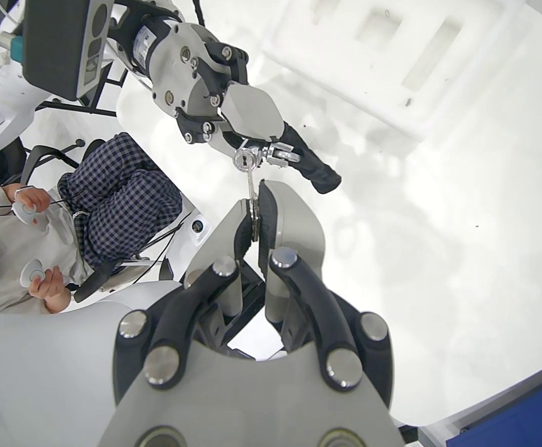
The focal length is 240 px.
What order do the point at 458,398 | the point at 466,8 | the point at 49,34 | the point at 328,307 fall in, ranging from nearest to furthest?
1. the point at 328,307
2. the point at 49,34
3. the point at 466,8
4. the point at 458,398

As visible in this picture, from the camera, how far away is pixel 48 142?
176.2cm

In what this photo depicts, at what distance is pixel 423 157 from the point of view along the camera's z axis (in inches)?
14.09

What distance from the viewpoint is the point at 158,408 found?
54mm

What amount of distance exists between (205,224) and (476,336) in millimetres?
756

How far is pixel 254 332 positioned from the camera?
873 mm

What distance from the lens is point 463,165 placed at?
340mm

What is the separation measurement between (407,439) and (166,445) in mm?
1502

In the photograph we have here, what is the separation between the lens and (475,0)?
25.7cm

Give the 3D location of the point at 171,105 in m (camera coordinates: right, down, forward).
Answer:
(-0.088, -0.103, 0.197)

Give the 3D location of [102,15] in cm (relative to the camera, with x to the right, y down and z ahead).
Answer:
(-9.4, -11.4, 11.2)

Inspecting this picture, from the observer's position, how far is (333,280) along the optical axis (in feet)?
1.523

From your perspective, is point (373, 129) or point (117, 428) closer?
point (117, 428)

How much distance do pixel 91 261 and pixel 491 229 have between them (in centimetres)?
106.0

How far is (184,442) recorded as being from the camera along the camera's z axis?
5.0 cm

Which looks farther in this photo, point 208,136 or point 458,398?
point 458,398

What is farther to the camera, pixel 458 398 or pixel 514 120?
pixel 458 398

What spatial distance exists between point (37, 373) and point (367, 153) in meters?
0.513

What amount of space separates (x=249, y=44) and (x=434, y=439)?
5.565 feet

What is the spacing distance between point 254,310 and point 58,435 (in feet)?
2.198

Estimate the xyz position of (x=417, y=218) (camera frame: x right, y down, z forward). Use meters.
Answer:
(0.231, -0.007, 0.383)

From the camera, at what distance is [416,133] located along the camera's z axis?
321mm

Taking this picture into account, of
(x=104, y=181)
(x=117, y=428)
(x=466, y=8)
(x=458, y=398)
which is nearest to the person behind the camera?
(x=117, y=428)
